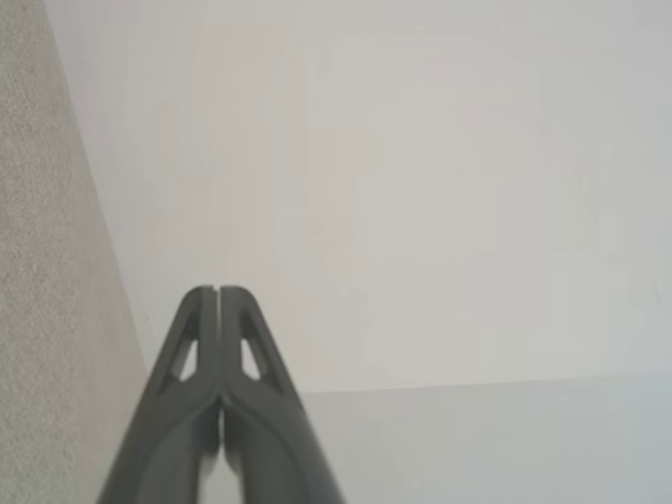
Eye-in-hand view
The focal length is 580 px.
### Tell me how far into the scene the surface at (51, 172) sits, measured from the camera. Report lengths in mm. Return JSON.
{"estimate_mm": 319}

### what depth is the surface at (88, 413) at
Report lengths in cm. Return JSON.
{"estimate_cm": 34.2}

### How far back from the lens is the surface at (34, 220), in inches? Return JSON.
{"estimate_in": 11.4}

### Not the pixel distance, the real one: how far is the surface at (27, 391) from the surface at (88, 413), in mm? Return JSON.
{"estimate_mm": 81}

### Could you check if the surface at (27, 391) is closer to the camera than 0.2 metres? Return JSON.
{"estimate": false}

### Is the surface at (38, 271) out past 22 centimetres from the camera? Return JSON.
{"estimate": true}

